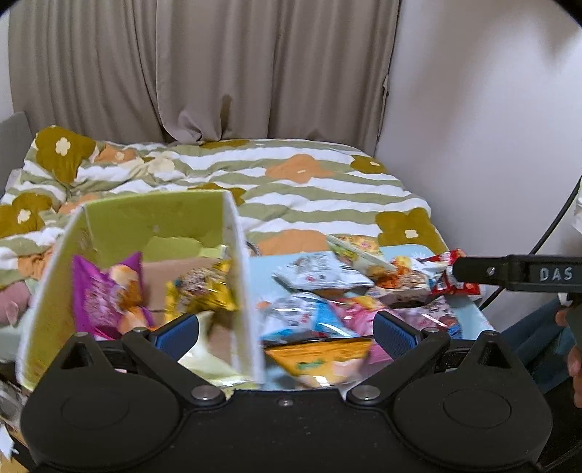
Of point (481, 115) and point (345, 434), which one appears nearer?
point (345, 434)

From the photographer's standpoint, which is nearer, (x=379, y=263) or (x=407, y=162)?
(x=379, y=263)

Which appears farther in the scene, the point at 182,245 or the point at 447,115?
the point at 447,115

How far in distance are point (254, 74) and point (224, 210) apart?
1116mm

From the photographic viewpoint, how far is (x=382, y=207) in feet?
3.216

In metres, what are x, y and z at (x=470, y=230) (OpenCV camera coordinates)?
(0.724, -0.078, 0.910)

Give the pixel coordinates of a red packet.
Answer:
(454, 287)

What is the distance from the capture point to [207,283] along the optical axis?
0.339 meters

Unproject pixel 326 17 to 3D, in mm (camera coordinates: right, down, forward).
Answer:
(199, -1200, 1014)

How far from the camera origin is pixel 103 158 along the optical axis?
96.5 centimetres

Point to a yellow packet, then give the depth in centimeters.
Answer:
(203, 291), 33.4 centimeters

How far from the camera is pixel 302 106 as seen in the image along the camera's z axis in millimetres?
1351

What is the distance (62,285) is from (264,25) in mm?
1385

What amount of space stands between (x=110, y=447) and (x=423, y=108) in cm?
143.3

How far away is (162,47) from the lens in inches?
35.53

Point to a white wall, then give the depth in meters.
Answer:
[491, 127], 0.722 meters

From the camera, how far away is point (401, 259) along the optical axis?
1.408 ft

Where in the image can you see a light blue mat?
(410,252)

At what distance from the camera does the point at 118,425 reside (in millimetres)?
41

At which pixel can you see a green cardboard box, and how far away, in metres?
[120,222], 0.386 metres

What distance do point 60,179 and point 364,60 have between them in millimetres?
1606

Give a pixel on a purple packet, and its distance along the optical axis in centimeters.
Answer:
[106,294], 28.8 centimeters

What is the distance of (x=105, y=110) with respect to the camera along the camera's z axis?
43.86 inches
